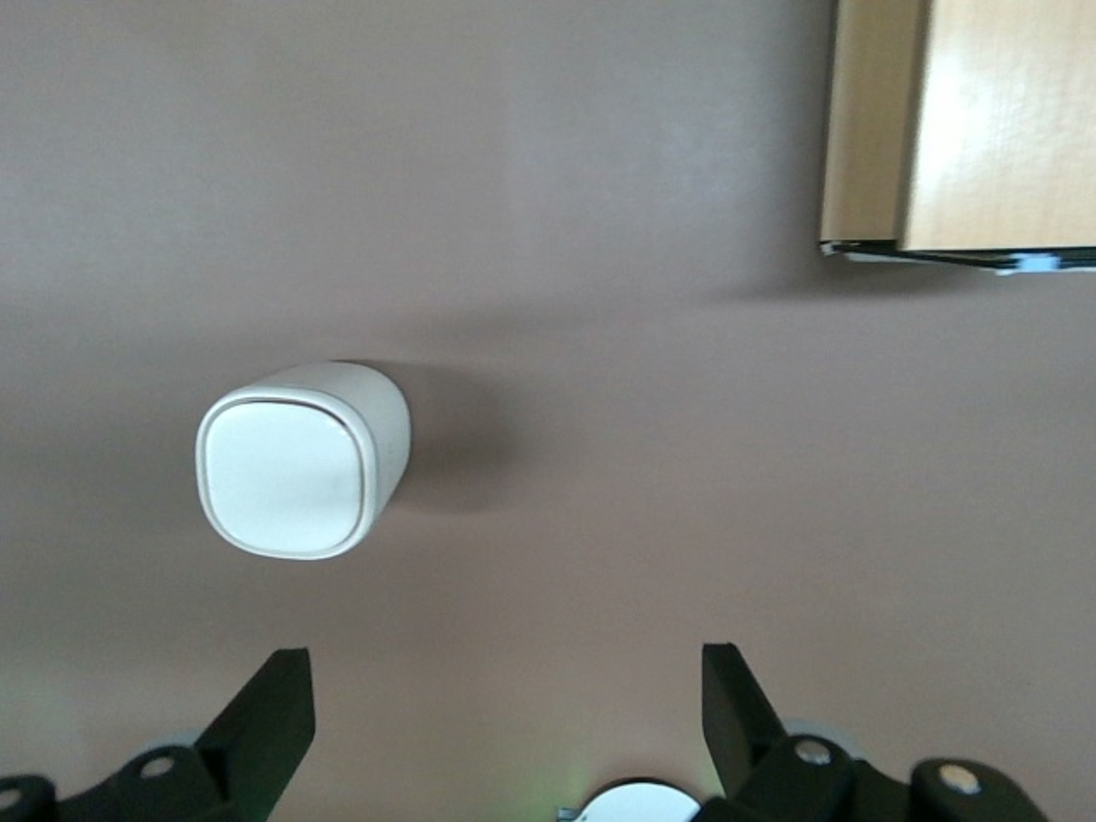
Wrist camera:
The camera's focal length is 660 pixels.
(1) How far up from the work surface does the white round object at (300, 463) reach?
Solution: In this pose, the height of the white round object at (300, 463) is 13.8 cm.
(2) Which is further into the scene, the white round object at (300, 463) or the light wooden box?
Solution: Of the white round object at (300, 463) and the light wooden box, the more distant from the viewpoint is the white round object.
